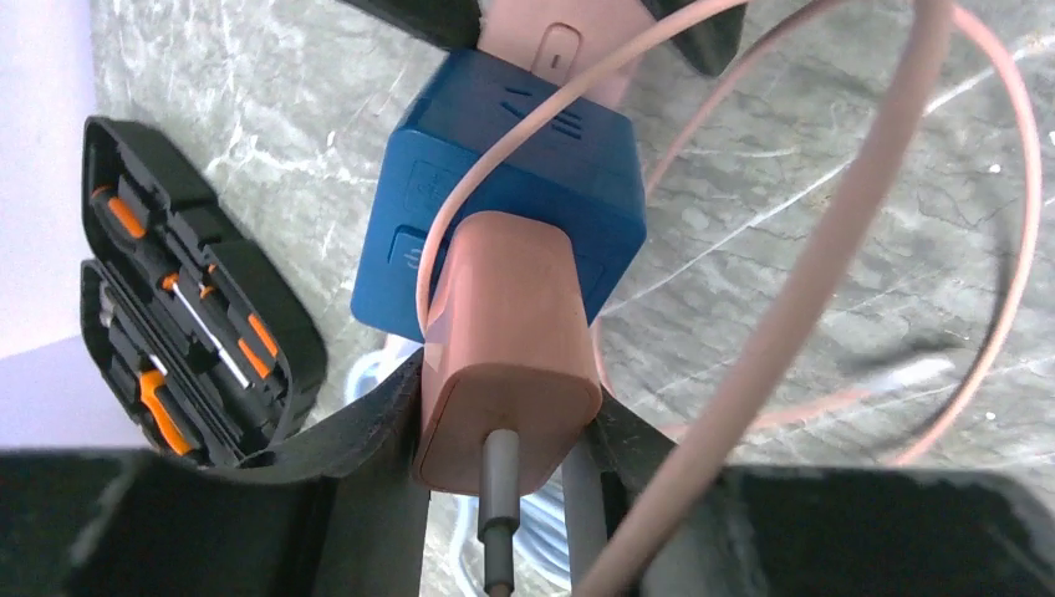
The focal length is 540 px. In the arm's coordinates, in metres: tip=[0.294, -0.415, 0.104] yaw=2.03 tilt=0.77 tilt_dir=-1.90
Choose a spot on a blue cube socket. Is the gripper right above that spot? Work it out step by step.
Blue cube socket: pixel (535, 162)
Spot straight below the gripper: (635, 280)
Gap right in the image ≈ 0.010 m, after correcting for the viewing angle (in raw pixels, the point is left of the landing spot)
Gap up in the image ≈ 0.055 m
Image right, in the arm's axes = (cos(yaw), sin(yaw)) = (cos(2.03), sin(2.03)) = (-0.443, 0.896)
Image up, in the arm's axes = (-sin(yaw), cos(yaw)) = (-0.896, -0.443)
Move = gap right · image right + gap up · image up = 0.010 · (-0.443, 0.896) + 0.055 · (-0.896, -0.443) = (-0.054, -0.015) m
Goal = tip + move = (0.294, -0.415) + (-0.054, -0.015) = (0.240, -0.430) m
Distance to move = √((-0.054)² + (-0.015)²) = 0.056 m
Lined up (within 0.02 m)? 0.056 ≥ 0.02, so no
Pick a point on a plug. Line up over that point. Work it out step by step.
Plug: pixel (504, 336)
Spot straight below the gripper: (635, 280)
Gap right in the image ≈ 0.027 m, after correcting for the viewing angle (in raw pixels, the point is left of the landing spot)
Gap up in the image ≈ 0.029 m, after correcting for the viewing angle (in raw pixels, the point is below the landing spot)
Image right, in the arm's axes = (cos(yaw), sin(yaw)) = (cos(2.03), sin(2.03)) = (-0.443, 0.896)
Image up, in the arm's axes = (-sin(yaw), cos(yaw)) = (-0.896, -0.443)
Move = gap right · image right + gap up · image up = 0.027 · (-0.443, 0.896) + 0.029 · (-0.896, -0.443) = (-0.038, 0.011) m
Goal = tip + move = (0.294, -0.415) + (-0.038, 0.011) = (0.256, -0.404) m
Distance to move = √((-0.038)² + 0.011²) = 0.040 m
Lined up already (within 0.02 m)? 0.040 ≥ 0.02, so no
